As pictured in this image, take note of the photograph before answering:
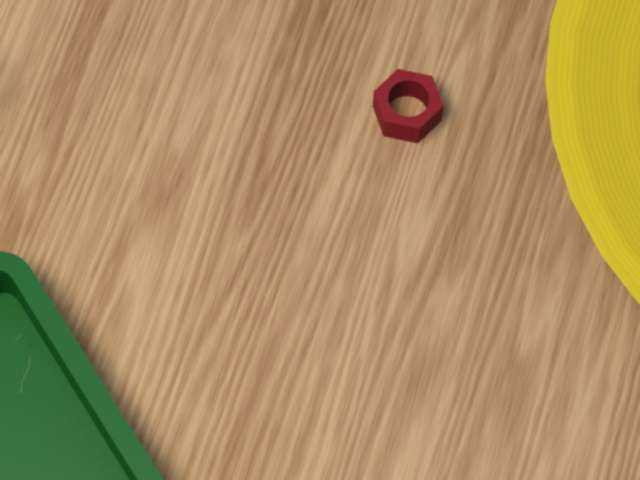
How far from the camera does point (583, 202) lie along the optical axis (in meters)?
0.675

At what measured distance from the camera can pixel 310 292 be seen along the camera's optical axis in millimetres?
683

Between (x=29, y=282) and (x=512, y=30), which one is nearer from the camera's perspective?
(x=29, y=282)

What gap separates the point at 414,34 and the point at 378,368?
0.116 metres

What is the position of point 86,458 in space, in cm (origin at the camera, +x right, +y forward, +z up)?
(-6.8, 65.6, -6.3)

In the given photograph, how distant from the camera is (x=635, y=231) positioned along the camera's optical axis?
67.5 centimetres

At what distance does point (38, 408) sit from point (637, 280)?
0.590ft

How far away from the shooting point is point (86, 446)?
2.156 ft

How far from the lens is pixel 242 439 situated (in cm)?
66.2

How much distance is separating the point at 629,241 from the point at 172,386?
14.3 centimetres

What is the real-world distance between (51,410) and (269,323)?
0.070 meters

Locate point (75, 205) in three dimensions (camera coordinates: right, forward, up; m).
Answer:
(-0.075, 0.694, 0.011)

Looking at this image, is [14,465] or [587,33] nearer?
[14,465]

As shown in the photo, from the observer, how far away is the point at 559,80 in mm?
694

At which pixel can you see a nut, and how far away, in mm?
(409,88), 708 mm

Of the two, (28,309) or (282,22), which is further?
(282,22)

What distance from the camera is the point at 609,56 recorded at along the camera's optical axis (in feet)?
2.307

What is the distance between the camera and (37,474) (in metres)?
0.653
